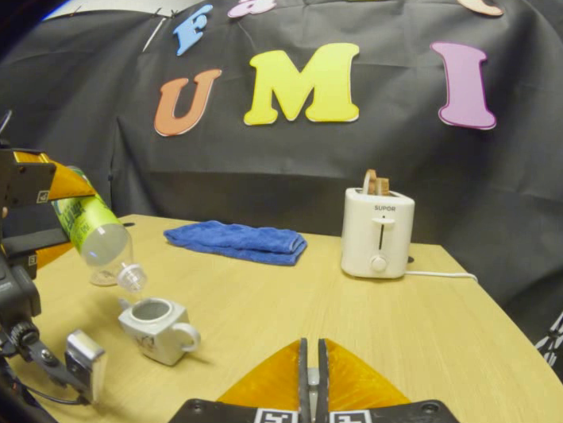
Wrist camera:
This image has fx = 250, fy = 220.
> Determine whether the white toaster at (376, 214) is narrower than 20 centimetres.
yes
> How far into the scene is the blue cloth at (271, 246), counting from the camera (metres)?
0.546 metres
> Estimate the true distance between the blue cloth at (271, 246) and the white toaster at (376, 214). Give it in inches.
9.7 inches
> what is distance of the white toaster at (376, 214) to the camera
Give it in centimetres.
42.2 centimetres
